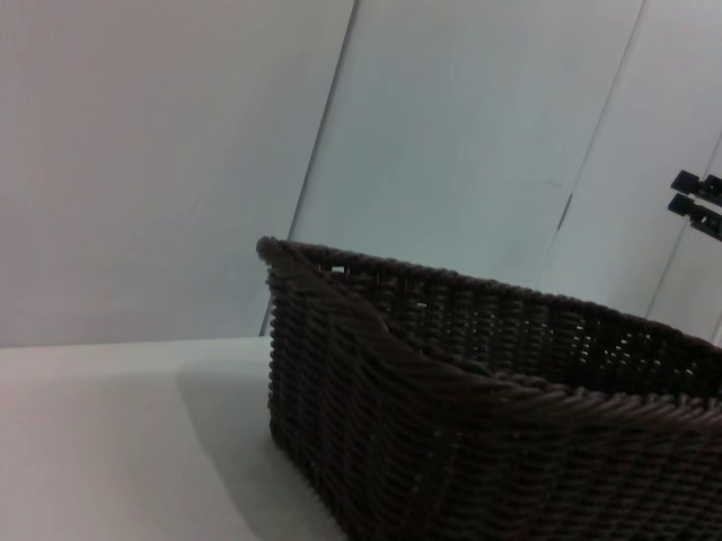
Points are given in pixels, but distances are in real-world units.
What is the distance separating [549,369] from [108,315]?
1.197 ft

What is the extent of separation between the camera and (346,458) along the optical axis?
0.38 meters

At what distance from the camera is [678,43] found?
2.704 ft

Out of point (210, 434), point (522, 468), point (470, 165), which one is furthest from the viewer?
point (470, 165)

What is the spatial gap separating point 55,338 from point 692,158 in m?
0.85

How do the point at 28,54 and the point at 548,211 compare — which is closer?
the point at 28,54

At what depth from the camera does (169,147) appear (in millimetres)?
495

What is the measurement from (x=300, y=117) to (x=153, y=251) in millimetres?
157

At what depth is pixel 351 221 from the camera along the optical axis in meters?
0.63

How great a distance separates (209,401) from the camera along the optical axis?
49.3 cm

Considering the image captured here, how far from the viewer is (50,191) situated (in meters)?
0.46

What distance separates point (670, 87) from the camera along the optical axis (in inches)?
33.53

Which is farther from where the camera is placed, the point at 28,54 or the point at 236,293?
the point at 236,293

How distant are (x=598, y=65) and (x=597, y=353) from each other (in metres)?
0.33

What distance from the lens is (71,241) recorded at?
0.48m

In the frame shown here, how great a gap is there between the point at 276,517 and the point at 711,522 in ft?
0.80

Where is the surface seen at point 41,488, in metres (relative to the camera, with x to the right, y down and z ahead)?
(-0.159, 0.110, 0.354)

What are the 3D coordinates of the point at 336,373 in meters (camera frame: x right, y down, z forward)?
(-0.009, 0.056, 0.381)

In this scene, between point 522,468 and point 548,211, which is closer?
point 522,468

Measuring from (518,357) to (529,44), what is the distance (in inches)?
12.11

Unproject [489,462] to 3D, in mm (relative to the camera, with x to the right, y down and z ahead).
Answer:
(62, 87, 318)

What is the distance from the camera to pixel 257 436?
467 mm

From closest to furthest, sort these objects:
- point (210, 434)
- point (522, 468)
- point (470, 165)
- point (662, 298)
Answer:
point (522, 468)
point (210, 434)
point (470, 165)
point (662, 298)
